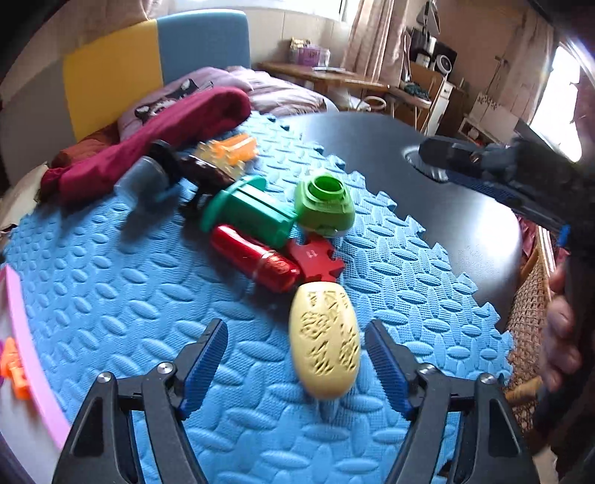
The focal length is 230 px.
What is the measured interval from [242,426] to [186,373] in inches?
2.85

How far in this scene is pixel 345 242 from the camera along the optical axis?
20.2 centimetres

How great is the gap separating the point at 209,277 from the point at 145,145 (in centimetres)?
21.1

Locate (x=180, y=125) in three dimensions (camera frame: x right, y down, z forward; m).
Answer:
(-0.149, -0.175, 0.231)

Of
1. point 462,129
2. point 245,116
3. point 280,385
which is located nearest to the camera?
point 280,385

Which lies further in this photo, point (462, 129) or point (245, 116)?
point (462, 129)

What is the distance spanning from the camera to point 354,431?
0.368ft

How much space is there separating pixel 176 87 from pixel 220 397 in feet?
2.64

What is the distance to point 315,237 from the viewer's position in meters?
0.18

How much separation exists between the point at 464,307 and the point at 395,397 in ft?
0.54

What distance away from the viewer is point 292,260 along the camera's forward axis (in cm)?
16.8

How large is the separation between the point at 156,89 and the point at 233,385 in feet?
2.97

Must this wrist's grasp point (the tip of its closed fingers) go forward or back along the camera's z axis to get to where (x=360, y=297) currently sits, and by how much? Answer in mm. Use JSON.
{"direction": "forward", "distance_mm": 40}

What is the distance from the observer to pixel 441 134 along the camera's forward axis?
1.76 metres

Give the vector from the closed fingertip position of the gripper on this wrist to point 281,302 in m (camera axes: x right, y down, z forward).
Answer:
(-0.010, -0.005, 0.031)

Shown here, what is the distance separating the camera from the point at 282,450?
0.335ft

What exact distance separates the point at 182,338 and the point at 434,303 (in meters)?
0.20

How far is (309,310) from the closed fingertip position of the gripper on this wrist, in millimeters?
10

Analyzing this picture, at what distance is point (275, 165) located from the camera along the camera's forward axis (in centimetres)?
26.3

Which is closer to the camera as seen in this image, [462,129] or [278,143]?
[278,143]

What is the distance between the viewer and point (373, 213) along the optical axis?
23.2 cm

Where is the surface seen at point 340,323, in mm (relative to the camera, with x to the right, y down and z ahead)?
(26, 37, 127)

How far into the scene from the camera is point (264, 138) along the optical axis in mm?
304

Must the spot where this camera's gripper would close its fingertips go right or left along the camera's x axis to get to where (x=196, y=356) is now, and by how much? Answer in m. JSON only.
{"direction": "left", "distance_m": 0.039}

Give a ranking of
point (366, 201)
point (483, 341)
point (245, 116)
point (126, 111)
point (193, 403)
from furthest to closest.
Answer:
1. point (126, 111)
2. point (245, 116)
3. point (366, 201)
4. point (483, 341)
5. point (193, 403)

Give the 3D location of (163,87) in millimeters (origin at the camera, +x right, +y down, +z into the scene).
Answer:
(-447, -586, 508)

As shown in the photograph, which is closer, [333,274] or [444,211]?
[333,274]
